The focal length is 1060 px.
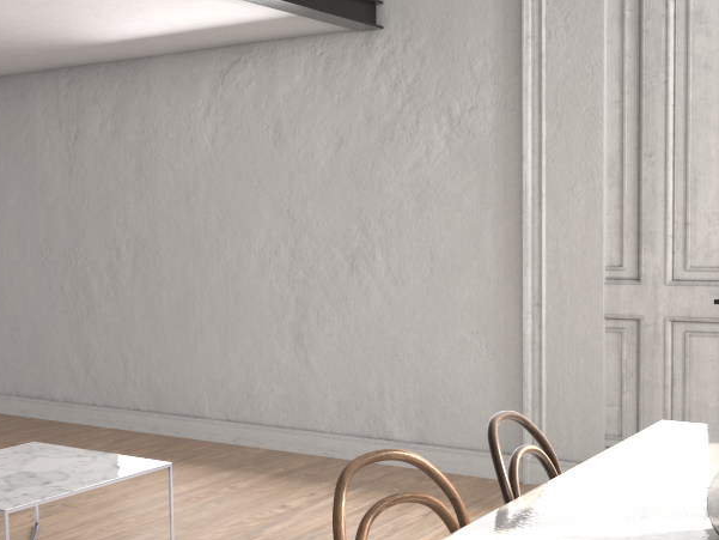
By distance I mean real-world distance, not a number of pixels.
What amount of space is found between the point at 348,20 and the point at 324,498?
250 centimetres

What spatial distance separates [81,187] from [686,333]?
13.7ft

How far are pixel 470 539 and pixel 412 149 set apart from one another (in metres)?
4.05

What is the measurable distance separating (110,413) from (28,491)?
3308 millimetres

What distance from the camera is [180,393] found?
6878 millimetres

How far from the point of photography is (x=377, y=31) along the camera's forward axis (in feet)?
19.5

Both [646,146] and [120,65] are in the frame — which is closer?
[646,146]

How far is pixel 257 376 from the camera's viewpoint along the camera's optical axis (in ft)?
21.4

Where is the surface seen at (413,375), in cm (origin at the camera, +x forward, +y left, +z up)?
(593, -30, -59)

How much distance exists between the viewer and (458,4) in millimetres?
5679

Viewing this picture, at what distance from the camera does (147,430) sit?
23.0 feet

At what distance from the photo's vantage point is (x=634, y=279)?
17.3 ft

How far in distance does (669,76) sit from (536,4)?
79 cm

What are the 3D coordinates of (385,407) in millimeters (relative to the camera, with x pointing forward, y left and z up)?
(6033, -150, -785)

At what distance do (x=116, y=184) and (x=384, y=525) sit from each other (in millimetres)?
3354

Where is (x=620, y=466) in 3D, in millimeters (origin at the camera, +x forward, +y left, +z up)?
(2569, -632, -476)

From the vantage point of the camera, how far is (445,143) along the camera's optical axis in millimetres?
5757

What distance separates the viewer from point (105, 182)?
7.15 metres

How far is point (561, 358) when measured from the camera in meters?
5.45

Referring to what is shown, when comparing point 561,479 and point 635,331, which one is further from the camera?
point 635,331

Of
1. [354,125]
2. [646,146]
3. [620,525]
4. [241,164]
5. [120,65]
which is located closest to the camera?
[620,525]

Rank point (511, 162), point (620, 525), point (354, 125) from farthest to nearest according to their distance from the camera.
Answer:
point (354, 125) > point (511, 162) > point (620, 525)

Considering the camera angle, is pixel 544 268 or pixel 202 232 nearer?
pixel 544 268
